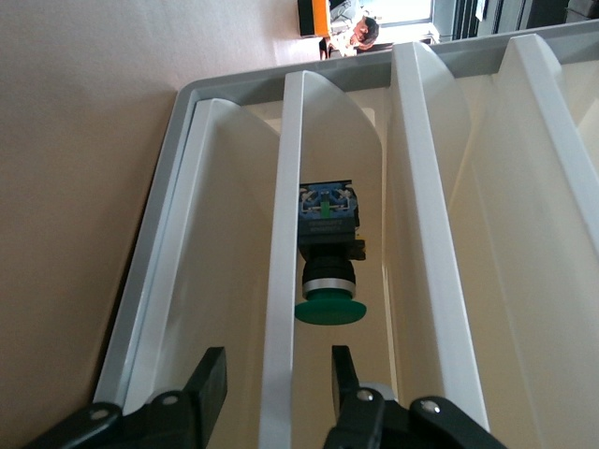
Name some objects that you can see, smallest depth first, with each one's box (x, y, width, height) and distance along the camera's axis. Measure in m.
- green push button switch: [295, 288, 72, 38]; 0.182 m
- white divided bin: [115, 35, 484, 414]; 0.271 m

